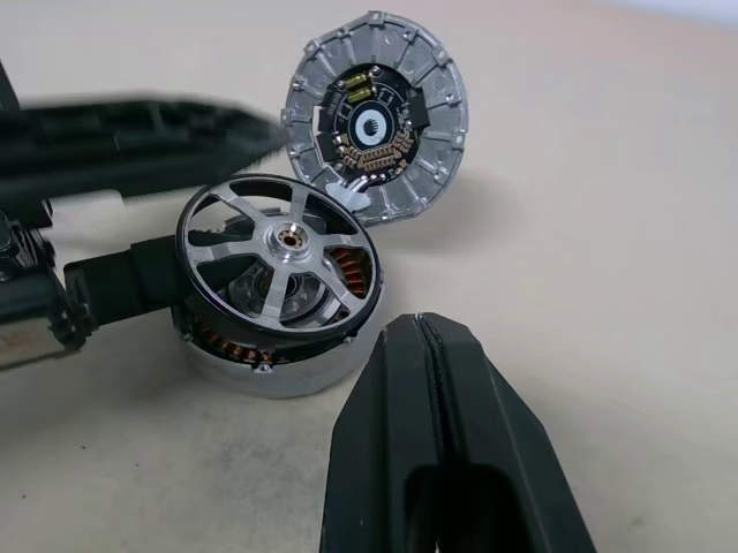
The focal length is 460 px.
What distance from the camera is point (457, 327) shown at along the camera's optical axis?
8.3 centimetres

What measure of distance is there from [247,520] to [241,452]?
0.024 meters

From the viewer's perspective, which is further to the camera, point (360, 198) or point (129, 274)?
point (360, 198)

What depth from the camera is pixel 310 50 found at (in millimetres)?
205

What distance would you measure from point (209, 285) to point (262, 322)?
2.3cm

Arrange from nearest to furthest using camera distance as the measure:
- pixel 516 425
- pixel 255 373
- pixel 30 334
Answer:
1. pixel 516 425
2. pixel 30 334
3. pixel 255 373

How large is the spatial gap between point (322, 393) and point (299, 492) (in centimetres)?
3.9

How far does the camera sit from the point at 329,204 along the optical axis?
20.4 cm

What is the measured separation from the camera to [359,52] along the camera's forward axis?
7.75 inches

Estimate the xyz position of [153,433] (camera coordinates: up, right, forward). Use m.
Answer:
(-0.060, -0.080, 0.173)

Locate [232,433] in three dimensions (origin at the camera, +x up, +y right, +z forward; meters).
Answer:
(-0.061, -0.051, 0.175)

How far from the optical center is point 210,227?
196 millimetres

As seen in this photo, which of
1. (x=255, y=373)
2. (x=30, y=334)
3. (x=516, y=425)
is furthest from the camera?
(x=255, y=373)

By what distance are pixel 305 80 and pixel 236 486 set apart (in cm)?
17.4

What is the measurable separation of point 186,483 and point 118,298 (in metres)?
0.070

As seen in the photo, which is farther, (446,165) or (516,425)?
(446,165)

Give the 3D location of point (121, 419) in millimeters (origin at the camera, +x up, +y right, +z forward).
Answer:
(-56, -94, 175)

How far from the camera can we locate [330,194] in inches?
8.46

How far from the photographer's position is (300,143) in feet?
0.716

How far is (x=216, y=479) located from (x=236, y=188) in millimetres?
115

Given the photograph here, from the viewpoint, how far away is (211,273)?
0.540 ft

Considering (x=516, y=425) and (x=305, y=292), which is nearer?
(x=516, y=425)

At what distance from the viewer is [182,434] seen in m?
0.174
